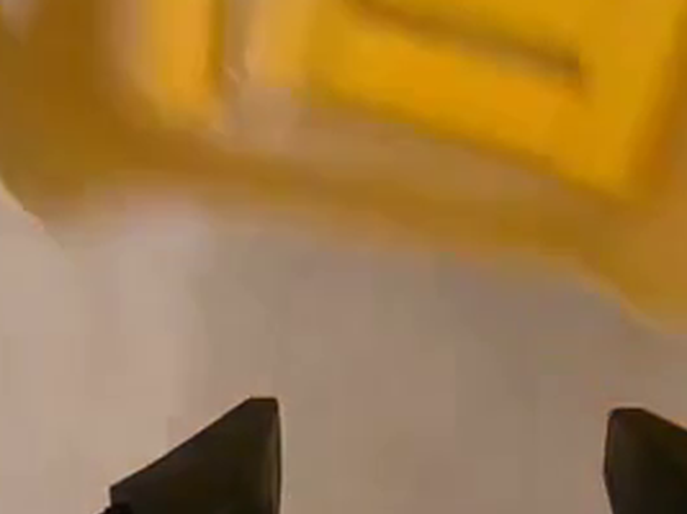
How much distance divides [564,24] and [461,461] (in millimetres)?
154

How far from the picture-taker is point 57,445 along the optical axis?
30.4 centimetres

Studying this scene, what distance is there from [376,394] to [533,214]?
3.30 inches

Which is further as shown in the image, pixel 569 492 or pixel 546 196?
pixel 569 492

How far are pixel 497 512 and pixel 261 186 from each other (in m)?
0.15

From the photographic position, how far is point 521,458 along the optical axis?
0.30 m

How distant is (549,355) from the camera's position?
29.0 cm

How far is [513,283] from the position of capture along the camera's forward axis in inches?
11.20

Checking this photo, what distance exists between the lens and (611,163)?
266 mm

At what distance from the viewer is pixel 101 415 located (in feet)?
0.98

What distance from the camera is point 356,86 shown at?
258 mm

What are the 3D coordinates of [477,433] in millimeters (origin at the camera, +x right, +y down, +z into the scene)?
(49, 64, 297)

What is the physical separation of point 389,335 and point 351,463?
5.1cm

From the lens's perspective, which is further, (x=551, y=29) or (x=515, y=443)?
(x=515, y=443)

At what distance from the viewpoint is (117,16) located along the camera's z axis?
0.865 feet

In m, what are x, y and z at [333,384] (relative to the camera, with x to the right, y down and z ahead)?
(-0.003, 0.046, 0.295)

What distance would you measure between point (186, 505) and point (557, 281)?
0.23 m

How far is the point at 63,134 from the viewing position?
278 millimetres

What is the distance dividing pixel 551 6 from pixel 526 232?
0.233 ft

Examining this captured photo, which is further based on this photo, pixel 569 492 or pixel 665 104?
pixel 569 492

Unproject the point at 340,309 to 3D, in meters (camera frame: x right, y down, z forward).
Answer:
(-0.001, 0.019, 0.289)
